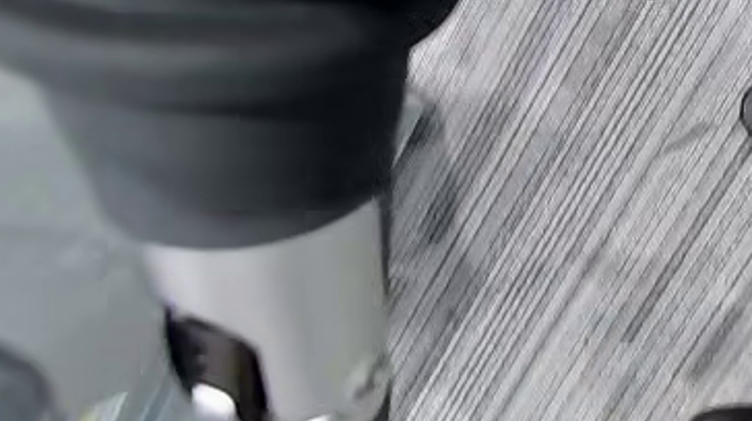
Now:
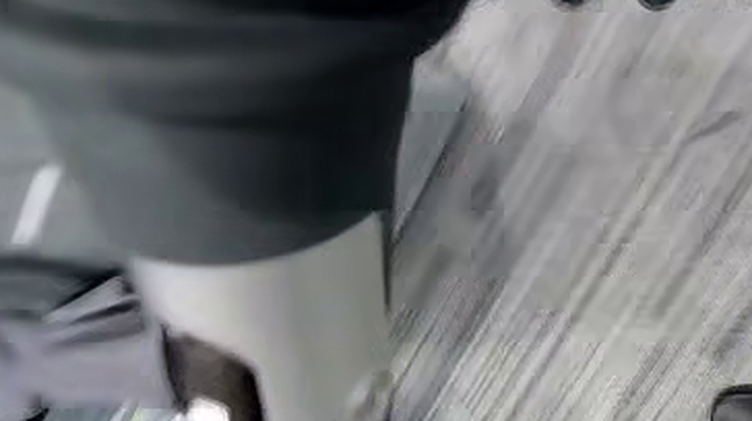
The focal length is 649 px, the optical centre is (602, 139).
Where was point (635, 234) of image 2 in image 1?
[605, 254]
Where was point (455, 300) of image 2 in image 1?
[409, 331]
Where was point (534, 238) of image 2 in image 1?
[495, 261]
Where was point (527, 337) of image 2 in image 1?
[490, 368]
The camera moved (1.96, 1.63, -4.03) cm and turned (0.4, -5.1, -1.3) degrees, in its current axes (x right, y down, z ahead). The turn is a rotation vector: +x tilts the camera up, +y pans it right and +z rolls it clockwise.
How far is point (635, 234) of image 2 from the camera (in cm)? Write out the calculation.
Same point in image 1: (605, 254)
Lens distortion: small
Without the rotation = (605, 254) rotated by (-0.4, 5.1, 1.3) degrees = (660, 260)
Parallax in y = 260 - 234 = 26 px
Pixels from centre = 260 - 139 = 121 px
Depth = (focal length * move down - pixels from centre * move ahead) / parallax = (649 * 1.63 - 121 * (-4.03)) / 26 = (1057.87 - (-487.63)) / 26 = 1545.5 / 26 = 59.4 cm
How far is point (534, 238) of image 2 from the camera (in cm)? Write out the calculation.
Same point in image 1: (495, 261)
Lens distortion: small
Without the rotation = (495, 261) rotated by (-0.4, 5.1, 1.3) degrees = (551, 263)
Parallax in y = 263 - 238 = 25 px
Pixels from centre = 263 - 139 = 124 px
Depth = (focal length * move down - pixels from centre * move ahead) / parallax = (649 * 1.63 - 124 * (-4.03)) / 25 = (1057.87 - (-499.72)) / 25 = 1557.59 / 25 = 62.3 cm
